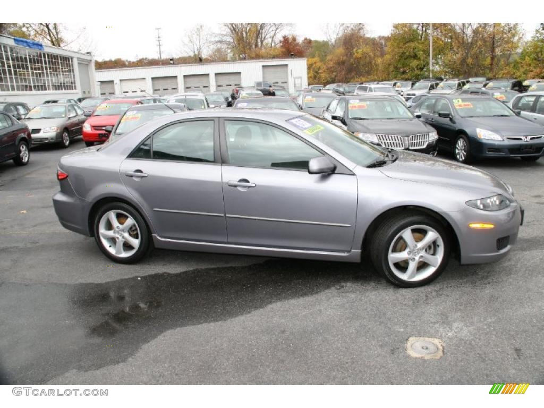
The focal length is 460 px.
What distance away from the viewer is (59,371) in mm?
3111

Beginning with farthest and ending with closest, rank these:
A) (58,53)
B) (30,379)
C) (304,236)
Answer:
(58,53)
(304,236)
(30,379)

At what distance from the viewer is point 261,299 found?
13.3ft

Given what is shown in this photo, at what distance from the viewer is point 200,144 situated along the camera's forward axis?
457 centimetres

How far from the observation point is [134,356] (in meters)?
3.26

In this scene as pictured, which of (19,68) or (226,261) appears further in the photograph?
(19,68)

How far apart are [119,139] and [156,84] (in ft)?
163

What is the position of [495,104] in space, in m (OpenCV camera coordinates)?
(5.26, -2.33, 10.89)

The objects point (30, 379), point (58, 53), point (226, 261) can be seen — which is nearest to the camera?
point (30, 379)

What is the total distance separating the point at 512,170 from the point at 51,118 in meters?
14.0

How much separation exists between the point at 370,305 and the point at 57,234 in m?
4.31

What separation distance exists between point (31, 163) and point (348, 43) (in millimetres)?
50934

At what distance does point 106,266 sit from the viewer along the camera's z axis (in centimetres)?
493

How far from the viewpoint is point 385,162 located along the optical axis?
14.8 feet

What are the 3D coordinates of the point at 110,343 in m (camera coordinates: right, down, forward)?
(-1.20, 1.04, 3.44)

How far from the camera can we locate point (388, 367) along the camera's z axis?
3.02m

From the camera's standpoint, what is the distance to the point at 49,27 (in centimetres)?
5012

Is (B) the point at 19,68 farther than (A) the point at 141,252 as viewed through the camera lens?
Yes

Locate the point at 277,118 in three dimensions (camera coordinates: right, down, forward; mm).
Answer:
(49, -824, 4480)

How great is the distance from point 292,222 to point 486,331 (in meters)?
1.78

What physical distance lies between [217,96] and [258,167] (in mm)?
21193

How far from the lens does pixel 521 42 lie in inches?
1597

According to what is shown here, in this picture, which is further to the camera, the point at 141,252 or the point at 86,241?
the point at 86,241
